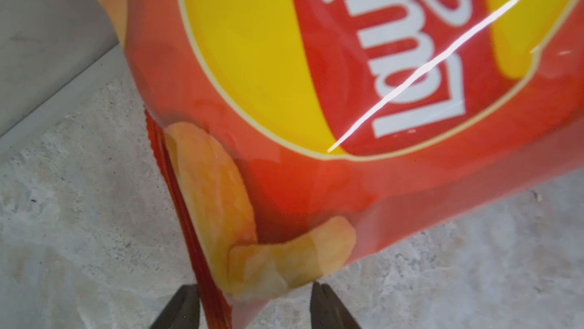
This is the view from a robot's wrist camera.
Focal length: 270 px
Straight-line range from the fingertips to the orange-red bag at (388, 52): 8.2 cm.
